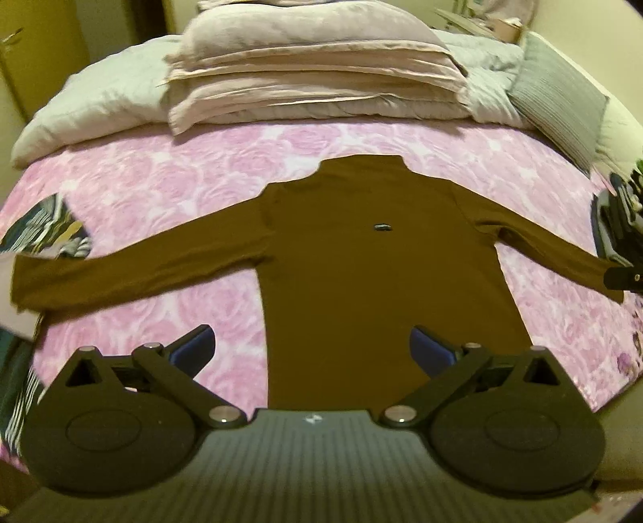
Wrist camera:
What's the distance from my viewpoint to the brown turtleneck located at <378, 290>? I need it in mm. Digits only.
458
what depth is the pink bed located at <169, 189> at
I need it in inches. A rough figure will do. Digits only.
22
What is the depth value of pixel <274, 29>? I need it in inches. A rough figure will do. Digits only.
21
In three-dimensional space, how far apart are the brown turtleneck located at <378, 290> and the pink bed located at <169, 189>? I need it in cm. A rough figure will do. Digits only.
46
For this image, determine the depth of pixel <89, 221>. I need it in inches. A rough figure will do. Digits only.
20
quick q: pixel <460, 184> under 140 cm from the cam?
yes
